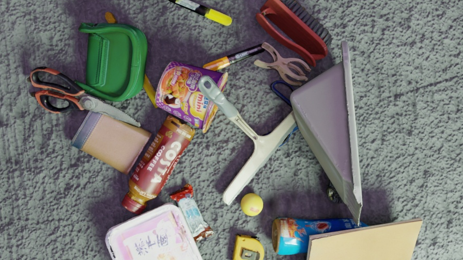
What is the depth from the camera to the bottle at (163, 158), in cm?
82.4
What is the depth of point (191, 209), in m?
0.83
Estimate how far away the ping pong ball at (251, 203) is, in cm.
85.0
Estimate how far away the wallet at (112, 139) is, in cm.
83.0
